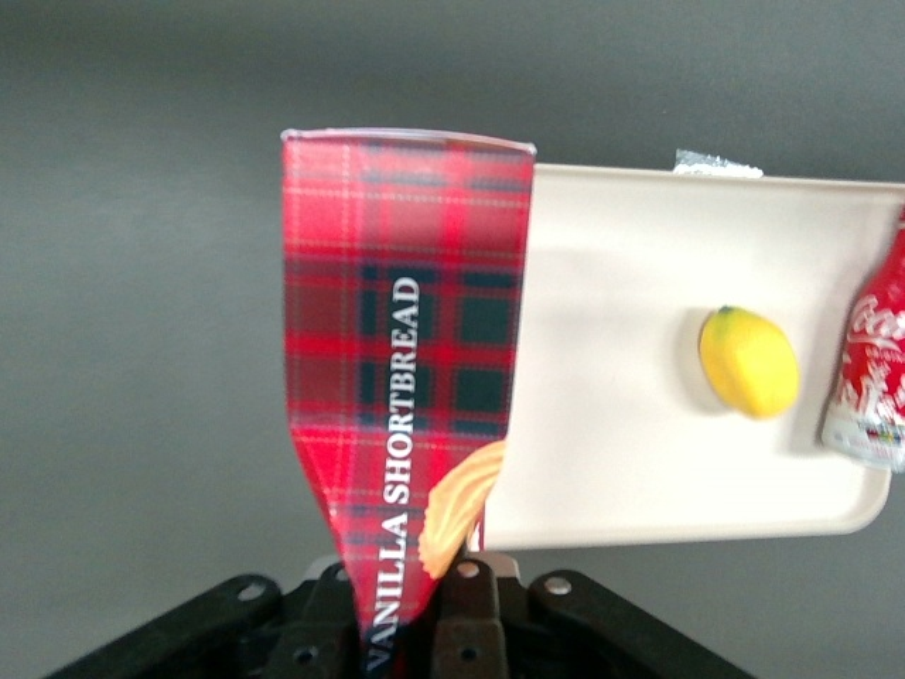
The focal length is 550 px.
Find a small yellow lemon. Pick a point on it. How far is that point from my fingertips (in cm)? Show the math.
Where the fingertips would meet: at (415, 522), depth: about 16.3 cm
Small yellow lemon: at (748, 362), depth: about 35.2 cm
Forward = object depth - fingertip depth = 35.2 - 16.3 = 18.9 cm
Right of the fingertips: about 20.0 cm
Down from the fingertips: about -4.2 cm
Straight-line distance = sqrt(forward^2 + right^2 + down^2) = sqrt(18.9^2 + 20.0^2 + (-4.2)^2) = 27.8 cm
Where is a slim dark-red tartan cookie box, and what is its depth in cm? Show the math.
Pixel: (403, 398)
Opposite edges: (408, 132), (408, 625)
Span in the image = 625 - 132 = 493 px
Real span: about 8.5 cm
Distance from the camera = focal length * real span / span in the image = 550 * 8.5 / 493 = 9.5 cm
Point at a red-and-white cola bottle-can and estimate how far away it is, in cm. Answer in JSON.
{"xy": [878, 368], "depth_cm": 37.5}
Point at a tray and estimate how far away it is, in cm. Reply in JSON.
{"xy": [638, 425], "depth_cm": 40.0}
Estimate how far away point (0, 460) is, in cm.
34.8
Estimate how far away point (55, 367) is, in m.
0.342
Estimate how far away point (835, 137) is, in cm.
38.1
